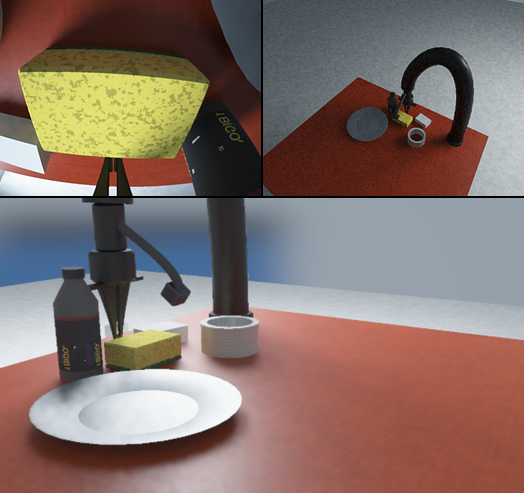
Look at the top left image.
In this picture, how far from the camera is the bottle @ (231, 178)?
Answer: Approximately 7.1 cm
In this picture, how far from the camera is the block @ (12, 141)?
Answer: Approximately 10.5 cm
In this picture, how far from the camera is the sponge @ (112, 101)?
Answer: Approximately 7.6 cm
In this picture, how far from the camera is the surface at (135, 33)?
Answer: Approximately 9.7 cm
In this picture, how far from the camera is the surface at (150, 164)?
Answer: Approximately 17.8 cm
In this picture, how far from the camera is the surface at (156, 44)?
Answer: Approximately 10.1 cm
